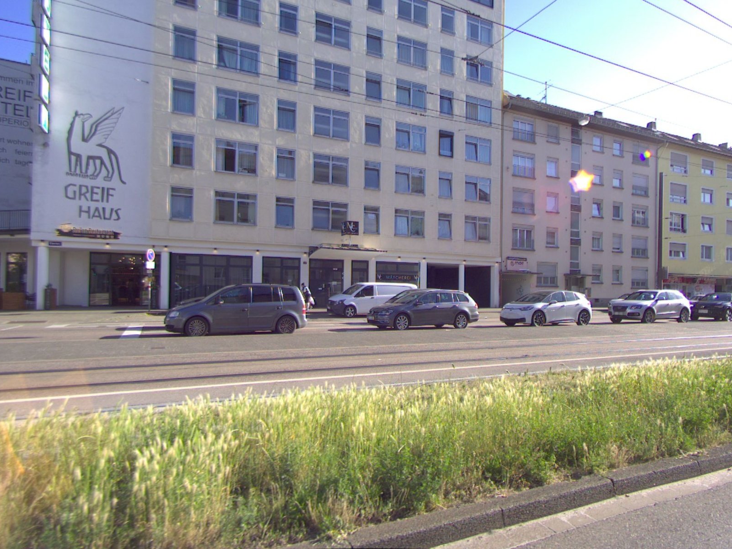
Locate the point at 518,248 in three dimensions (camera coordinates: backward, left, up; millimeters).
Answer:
(-35243, -11973, 1989)

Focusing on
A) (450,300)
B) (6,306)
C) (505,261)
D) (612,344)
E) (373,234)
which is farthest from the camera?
(505,261)

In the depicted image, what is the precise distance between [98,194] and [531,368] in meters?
23.1

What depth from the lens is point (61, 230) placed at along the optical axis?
73.9 ft

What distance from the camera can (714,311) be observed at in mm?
24823

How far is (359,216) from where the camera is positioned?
1141 inches

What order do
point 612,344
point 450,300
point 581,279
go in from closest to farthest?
point 612,344 → point 450,300 → point 581,279

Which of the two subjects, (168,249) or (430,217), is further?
(430,217)

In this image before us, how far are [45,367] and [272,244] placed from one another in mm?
19463

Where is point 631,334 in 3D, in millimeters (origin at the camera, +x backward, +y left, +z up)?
(-14447, -8594, -1867)

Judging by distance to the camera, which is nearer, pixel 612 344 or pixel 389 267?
pixel 612 344

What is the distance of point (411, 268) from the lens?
31.3m

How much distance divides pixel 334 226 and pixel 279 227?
352 centimetres

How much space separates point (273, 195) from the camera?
2703cm

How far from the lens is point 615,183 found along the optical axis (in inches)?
1593

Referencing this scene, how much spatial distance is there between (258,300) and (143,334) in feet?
11.2

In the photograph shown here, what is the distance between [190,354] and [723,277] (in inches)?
2201

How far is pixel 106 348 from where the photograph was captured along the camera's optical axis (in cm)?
975

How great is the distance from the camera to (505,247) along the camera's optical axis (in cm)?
3469

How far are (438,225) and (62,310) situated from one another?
74.8 feet

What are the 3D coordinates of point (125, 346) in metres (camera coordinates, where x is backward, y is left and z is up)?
(-10.10, 5.36, -1.54)

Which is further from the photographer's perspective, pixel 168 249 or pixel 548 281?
pixel 548 281

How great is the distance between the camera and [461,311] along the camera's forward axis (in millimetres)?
17594
